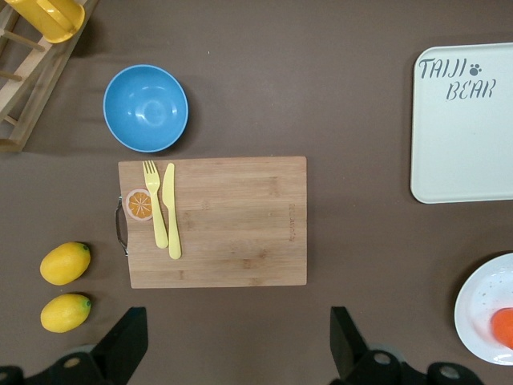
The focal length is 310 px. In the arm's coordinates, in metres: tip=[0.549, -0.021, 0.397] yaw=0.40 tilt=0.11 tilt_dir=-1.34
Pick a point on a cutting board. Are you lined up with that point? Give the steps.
Cutting board: pixel (241, 206)
Where the gripper would land: (257, 187)
Offset right in the picture ≈ -0.029 m
Offset up in the picture ≈ -0.033 m
Picture right, in the arm's axes = (cos(yaw), sin(yaw)) = (cos(0.40), sin(0.40)) = (0.921, 0.389)
Picture up, in the arm's axes = (-sin(yaw), cos(yaw)) = (-0.389, 0.921)
Move = offset right · picture right + offset up · picture up = -0.029 · (0.921, 0.389) + (-0.033) · (-0.389, 0.921) = (-0.014, -0.042) m
New position = tip + move = (0.549, -0.021) + (-0.014, -0.042) = (0.535, -0.063) m
Distance to move = √((-0.014)² + (-0.042)²) = 0.044 m
Lined up (within 0.02 m)? 0.044 ≥ 0.02, so no
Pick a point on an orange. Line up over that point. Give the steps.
Orange: pixel (138, 202)
Where the gripper would land: (257, 187)
Offset right in the picture ≈ -0.214 m
Offset up in the picture ≈ -0.023 m
Picture right, in the arm's axes = (cos(yaw), sin(yaw)) = (cos(0.40), sin(0.40)) = (0.921, 0.389)
Picture up, in the arm's axes = (-sin(yaw), cos(yaw)) = (-0.389, 0.921)
Move = offset right · picture right + offset up · picture up = -0.214 · (0.921, 0.389) + (-0.023) · (-0.389, 0.921) = (-0.188, -0.104) m
New position = tip + move = (0.549, -0.021) + (-0.188, -0.104) = (0.361, -0.125) m
Distance to move = √((-0.188)² + (-0.104)²) = 0.215 m
Lined up to begin with (within 0.02 m)? 0.215 ≥ 0.02, so no
